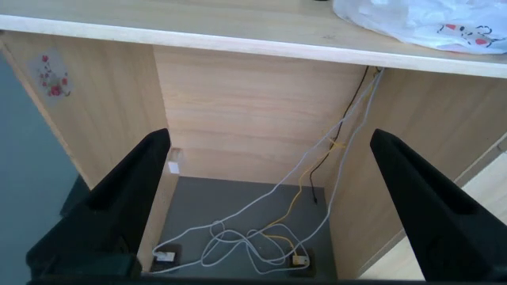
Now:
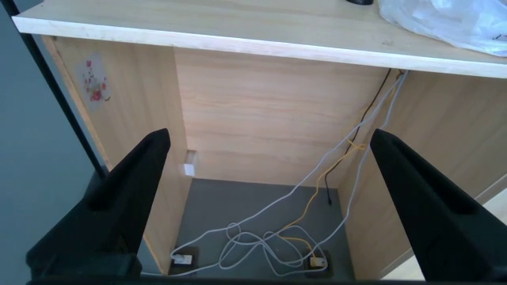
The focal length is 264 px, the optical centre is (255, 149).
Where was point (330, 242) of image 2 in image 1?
[312, 240]
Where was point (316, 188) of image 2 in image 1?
[299, 186]
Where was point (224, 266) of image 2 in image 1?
[206, 263]
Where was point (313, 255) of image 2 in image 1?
[295, 253]
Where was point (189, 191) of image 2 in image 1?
[175, 190]
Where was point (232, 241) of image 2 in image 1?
[215, 239]
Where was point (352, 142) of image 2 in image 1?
[333, 140]
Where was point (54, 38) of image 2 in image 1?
[1, 32]
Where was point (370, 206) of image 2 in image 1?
[351, 204]
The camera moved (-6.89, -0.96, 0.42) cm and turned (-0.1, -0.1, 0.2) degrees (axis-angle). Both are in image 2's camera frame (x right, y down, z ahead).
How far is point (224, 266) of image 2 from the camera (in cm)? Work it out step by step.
In image 1: (206, 263)
Lens distortion: small
Corrected for the turn = (206, 263) rotated by (0.1, 0.1, -0.2) degrees = (207, 263)
Shift in x = 207 - 224 = -17 px
Pixels from centre = 207 - 255 = -48 px
Depth = (focal length * move right - pixels from centre * move ahead) / shift = (264 * (-6.89) - (-48) * 0.42) / (-17) = (-1818.96 - (-20.16)) / (-17) = -1798.8 / (-17) = 105.8 cm
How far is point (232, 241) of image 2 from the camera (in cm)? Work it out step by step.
In image 1: (215, 239)
Lens distortion: small
Corrected for the turn = (215, 239) rotated by (0.1, 0.1, -0.2) degrees = (216, 239)
Shift in x = 216 - 232 = -16 px
Pixels from centre = 216 - 255 = -39 px
Depth = (focal length * move right - pixels from centre * move ahead) / shift = (264 * (-6.89) - (-39) * 0.42) / (-16) = (-1818.96 - (-16.38)) / (-16) = -1802.58 / (-16) = 112.7 cm
